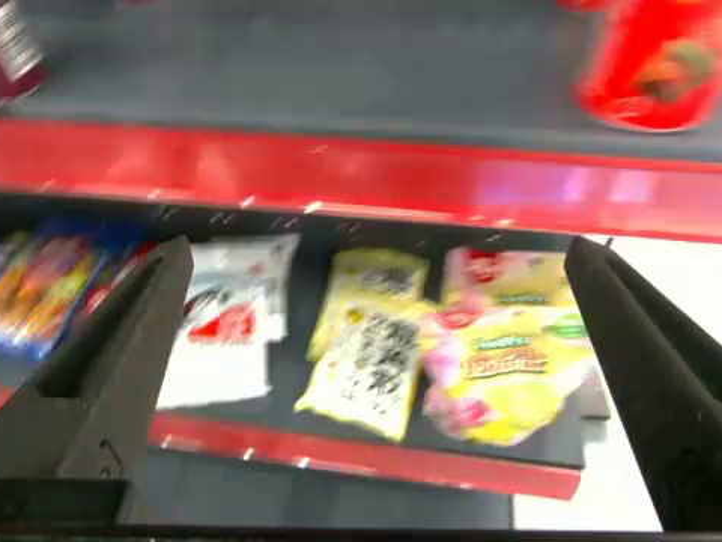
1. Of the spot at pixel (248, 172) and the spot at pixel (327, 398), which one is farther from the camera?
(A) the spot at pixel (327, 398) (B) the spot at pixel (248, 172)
A
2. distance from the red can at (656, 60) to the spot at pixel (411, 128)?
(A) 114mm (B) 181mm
A
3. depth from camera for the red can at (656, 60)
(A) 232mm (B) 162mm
A
